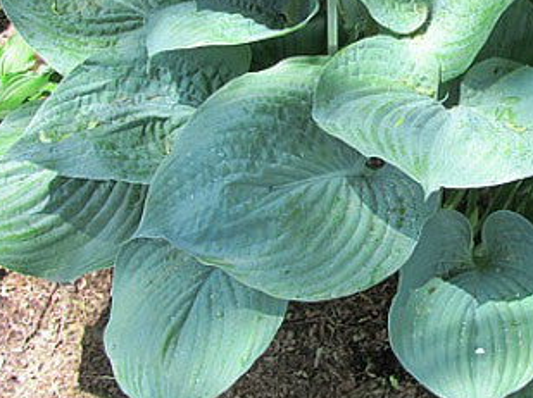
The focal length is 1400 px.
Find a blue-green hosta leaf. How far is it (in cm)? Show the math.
Pixel: (282, 193)
Edge pixels: (175, 145), (409, 252)
Span in pixels = √((409 - 175)² + (252 - 145)²) = 257 px
Actual span ≈ 26.7 cm
Depth = focal length · actual span / span in pixels = 1400 · 26.7 / 257 = 145.4 cm
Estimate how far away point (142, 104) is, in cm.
155.9
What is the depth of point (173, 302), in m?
1.51
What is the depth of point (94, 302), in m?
1.79
